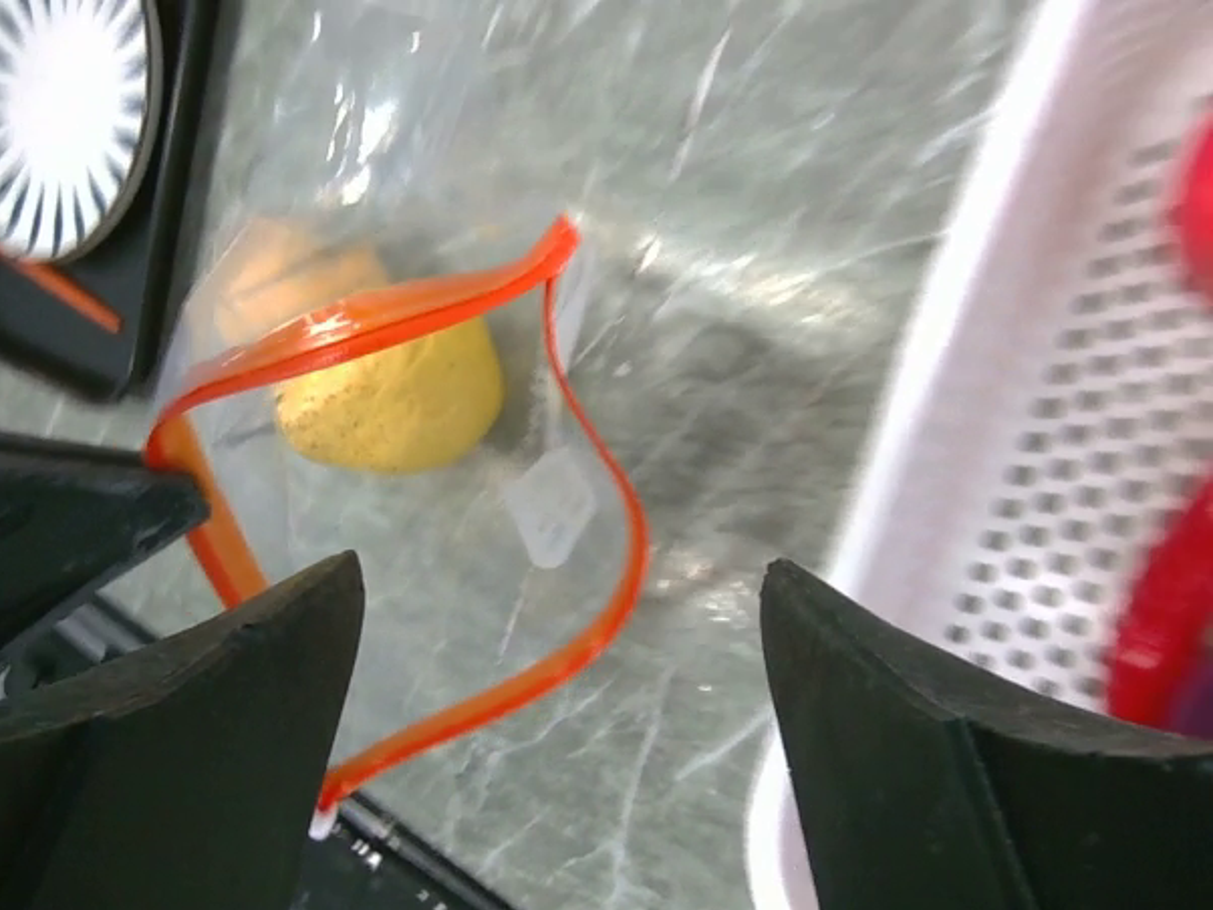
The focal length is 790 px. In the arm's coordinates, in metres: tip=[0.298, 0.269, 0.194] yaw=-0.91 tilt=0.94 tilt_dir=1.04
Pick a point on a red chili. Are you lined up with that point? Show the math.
Red chili: pixel (1169, 604)
Going straight down, the gripper lands at: (784, 513)
Gap right in the image ≈ 0.120 m
Gap up in the image ≈ -0.023 m
Image right, in the arm's axes = (cos(yaw), sin(yaw)) = (cos(-0.91), sin(-0.91)) = (0.614, -0.790)
Image up, in the arm's axes = (-sin(yaw), cos(yaw)) = (0.790, 0.614)
Move = gap right × image right + gap up × image up = 0.120 × (0.614, -0.790) + (-0.023) × (0.790, 0.614) = (0.056, -0.109) m
New position = tip + move = (0.298, 0.269) + (0.056, -0.109) = (0.354, 0.160) m
Length of the move = √(0.056² + (-0.109)²) = 0.123 m
Lined up (within 0.02 m)? 0.123 ≥ 0.02, so no
